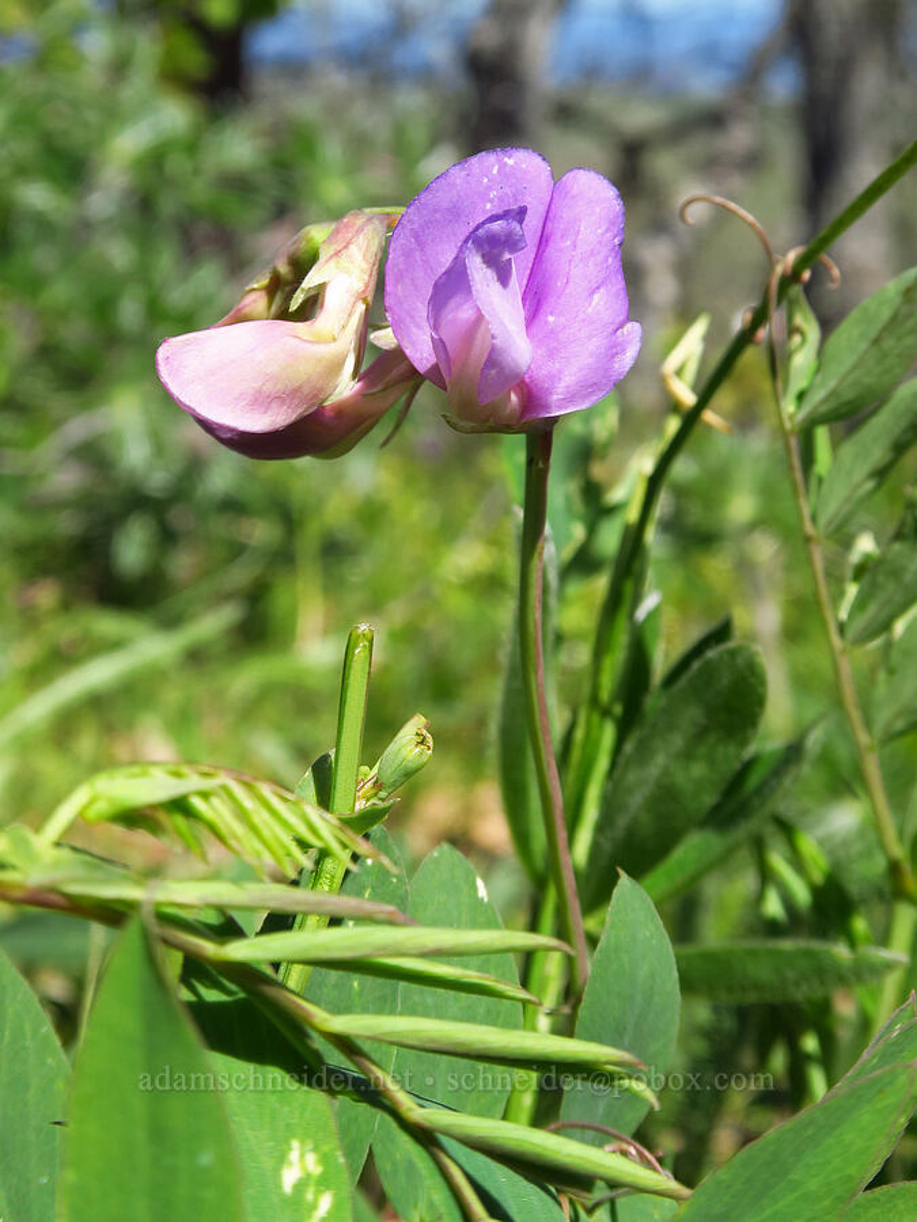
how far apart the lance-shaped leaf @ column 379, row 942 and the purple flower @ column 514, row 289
5 centimeters

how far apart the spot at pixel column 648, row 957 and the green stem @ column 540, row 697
2 centimeters

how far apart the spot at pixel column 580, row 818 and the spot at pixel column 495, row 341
7 centimeters

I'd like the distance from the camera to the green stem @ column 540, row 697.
15 centimeters

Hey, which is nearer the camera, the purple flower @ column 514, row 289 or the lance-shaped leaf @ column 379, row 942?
The lance-shaped leaf

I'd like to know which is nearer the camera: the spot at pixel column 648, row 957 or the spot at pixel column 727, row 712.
The spot at pixel column 648, row 957

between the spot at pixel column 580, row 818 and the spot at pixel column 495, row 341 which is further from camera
The spot at pixel column 580, row 818

